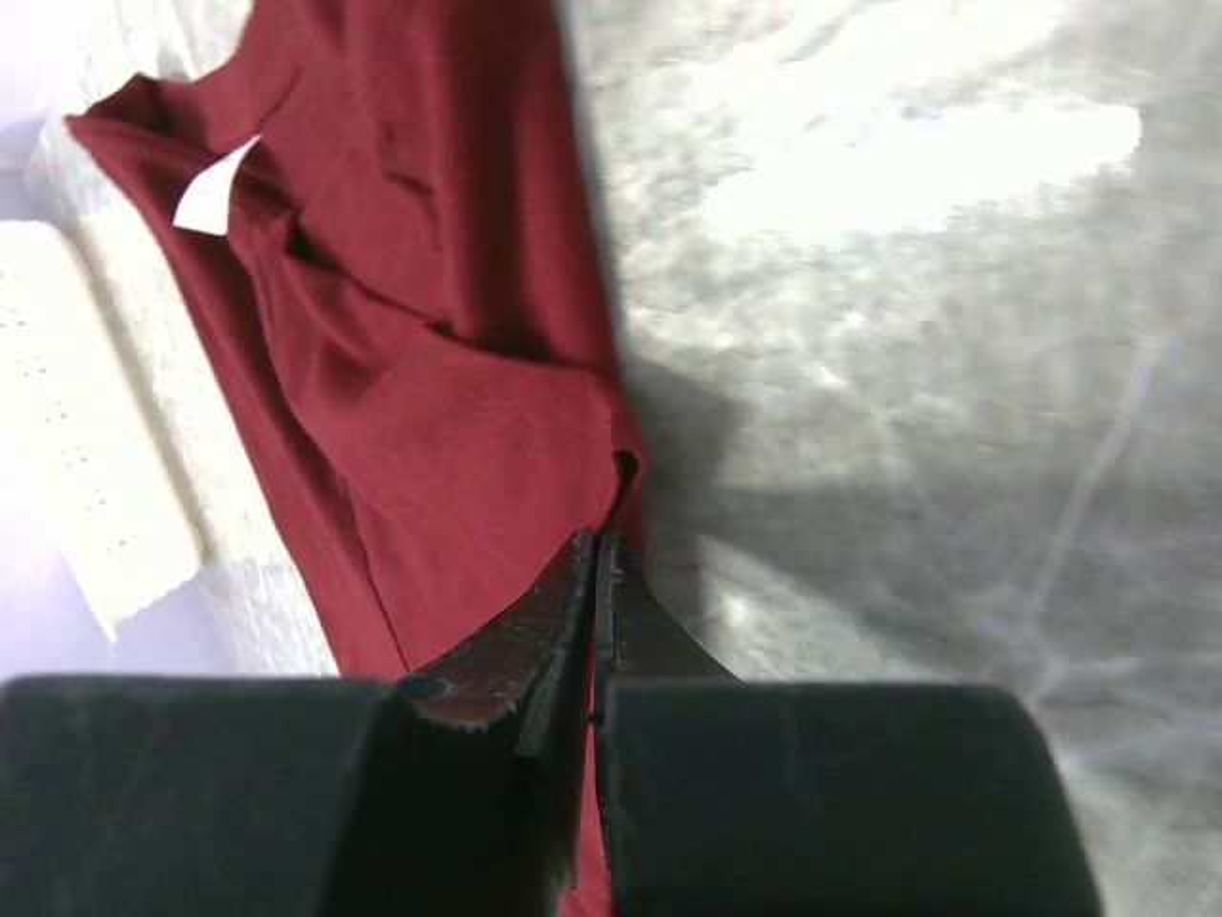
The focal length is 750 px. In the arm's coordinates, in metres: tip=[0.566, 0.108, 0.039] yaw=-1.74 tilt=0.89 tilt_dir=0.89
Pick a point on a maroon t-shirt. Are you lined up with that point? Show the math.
Maroon t-shirt: at (396, 304)
Going straight down, the gripper lands at: (658, 517)
Gap right in the image ≈ -0.085 m
Gap up in the image ≈ 0.030 m
Image right, in the arm's axes = (cos(yaw), sin(yaw)) = (cos(-1.74), sin(-1.74)) = (-0.168, -0.986)
Image up, in the arm's axes = (-sin(yaw), cos(yaw)) = (0.986, -0.168)
Move = gap right · image right + gap up · image up = -0.085 · (-0.168, -0.986) + 0.030 · (0.986, -0.168) = (0.044, 0.079) m
Target = tip + move = (0.566, 0.108) + (0.044, 0.079) = (0.610, 0.187) m
Distance to move = √(0.044² + 0.079²) = 0.090 m
Lined up (within 0.02 m)? 0.090 ≥ 0.02, so no
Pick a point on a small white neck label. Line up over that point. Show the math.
Small white neck label: at (201, 211)
Going straight down, the gripper lands at: (658, 517)
Gap right in the image ≈ -0.180 m
Gap up in the image ≈ 0.044 m
Image right, in the arm's axes = (cos(yaw), sin(yaw)) = (cos(-1.74), sin(-1.74)) = (-0.168, -0.986)
Image up, in the arm's axes = (-sin(yaw), cos(yaw)) = (0.986, -0.168)
Move = gap right · image right + gap up · image up = -0.180 · (-0.168, -0.986) + 0.044 · (0.986, -0.168) = (0.074, 0.170) m
Target = tip + move = (0.566, 0.108) + (0.074, 0.170) = (0.640, 0.278) m
Distance to move = √(0.074² + 0.170²) = 0.185 m
Lined up to begin with (within 0.02 m)? 0.185 ≥ 0.02, so no
